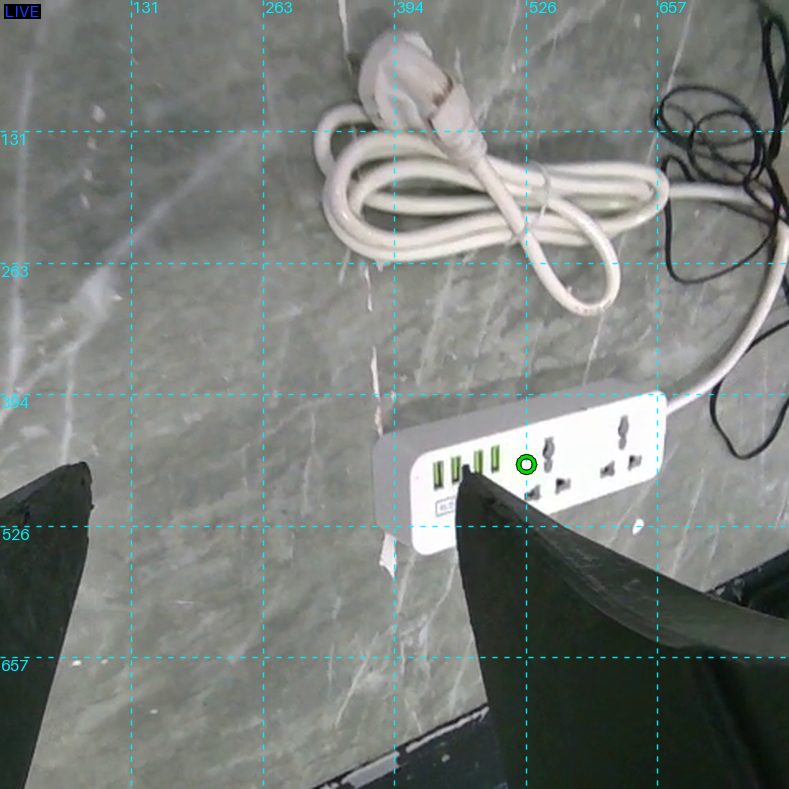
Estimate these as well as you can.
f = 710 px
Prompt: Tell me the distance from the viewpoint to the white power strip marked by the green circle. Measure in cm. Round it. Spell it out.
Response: Thirty-three centimetres.

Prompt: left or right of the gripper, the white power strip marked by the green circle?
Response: Right.

